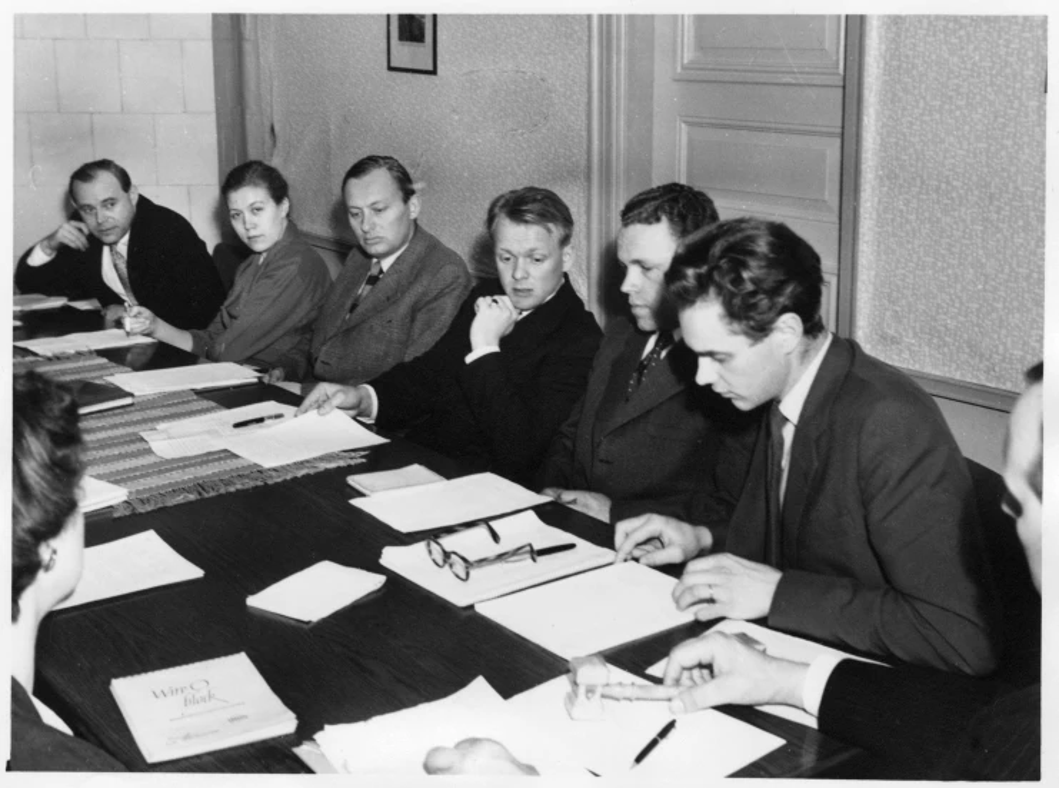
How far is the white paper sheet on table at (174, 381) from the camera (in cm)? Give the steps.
Edges: (115, 385), (255, 371)
Physical size ≈ 35.8 cm
Size in the image = √((255 − 115)² + (385 − 371)²) = 141 px
Focal length ≈ 1150 px
Distance = focal length × physical size ÷ size in the image = 1150 × 35.8 ÷ 141 = 292.0 cm
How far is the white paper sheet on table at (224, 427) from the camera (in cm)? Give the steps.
Edges: (144, 440), (296, 408)
Physical size ≈ 33.1 cm
Size in the image = √((296 − 144)² + (440 − 408)²) = 155 px
Distance = focal length × physical size ÷ size in the image = 1150 × 33.1 ÷ 155 = 245.6 cm
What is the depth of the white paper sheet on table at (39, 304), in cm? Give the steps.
Edges: (12, 304), (67, 301)
Physical size ≈ 19.9 cm
Size in the image = √((67 − 12)² + (304 − 301)²) = 55 px
Distance = focal length × physical size ÷ size in the image = 1150 × 19.9 ÷ 55 = 416.1 cm
